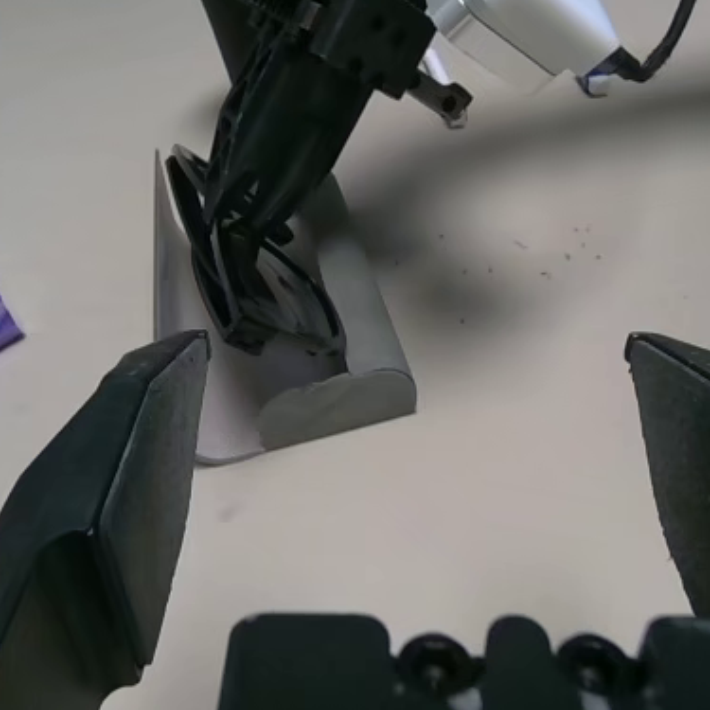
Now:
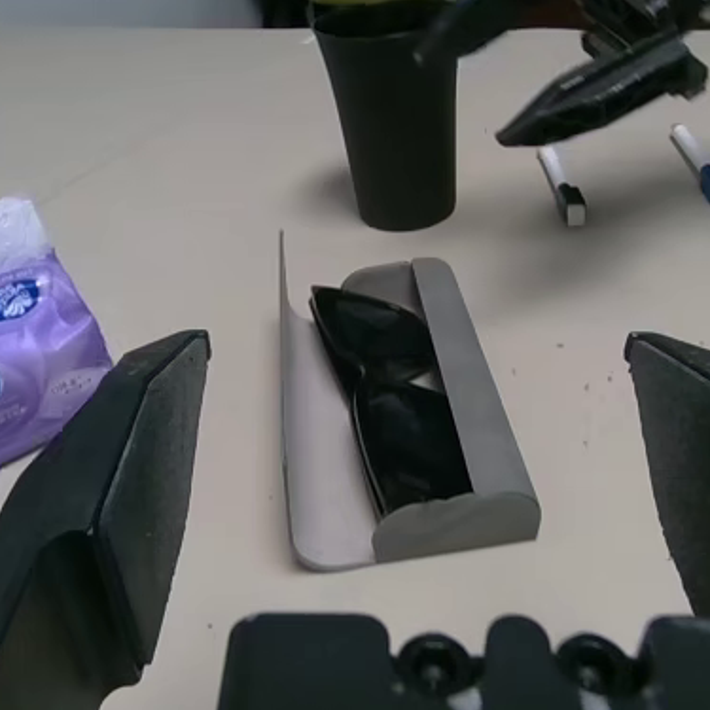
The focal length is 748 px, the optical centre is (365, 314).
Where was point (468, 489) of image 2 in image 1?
[343, 370]
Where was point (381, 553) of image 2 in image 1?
[268, 441]
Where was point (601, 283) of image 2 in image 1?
[480, 177]
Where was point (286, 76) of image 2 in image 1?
[173, 6]
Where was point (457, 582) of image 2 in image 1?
[341, 459]
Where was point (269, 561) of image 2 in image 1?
hidden
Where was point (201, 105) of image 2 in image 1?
[87, 42]
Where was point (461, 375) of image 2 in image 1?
[337, 270]
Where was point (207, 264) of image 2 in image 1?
[97, 197]
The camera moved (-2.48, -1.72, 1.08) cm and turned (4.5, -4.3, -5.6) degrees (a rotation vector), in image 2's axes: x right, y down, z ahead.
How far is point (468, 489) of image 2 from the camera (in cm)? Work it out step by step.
Same point in image 1: (343, 370)
Lens distortion: small
Corrected for the turn = (343, 370) rotated by (-4.5, 4.3, 5.6) degrees = (391, 430)
Disparity in x = 391 - 468 = -77 px
Pixels from centre = 391 - 365 = 26 px
Depth = (focal length * move right - pixels from centre * move ahead) / disparity = (748 * (-2.48) - 26 * 1.08) / (-77) = (-1855.04 - 28.08) / (-77) = -1883.12 / (-77) = 24.5 cm
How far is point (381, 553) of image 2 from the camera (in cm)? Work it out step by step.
Same point in image 1: (268, 441)
Lens distortion: small
Corrected for the turn = (268, 441) rotated by (-4.5, 4.3, 5.6) degrees = (309, 494)
Disparity in x = 309 - 381 = -72 px
Pixels from centre = 309 - 365 = -56 px
Depth = (focal length * move right - pixels from centre * move ahead) / disparity = (748 * (-2.48) - (-56) * 1.08) / (-72) = (-1855.04 - (-60.48)) / (-72) = -1794.56 / (-72) = 24.9 cm
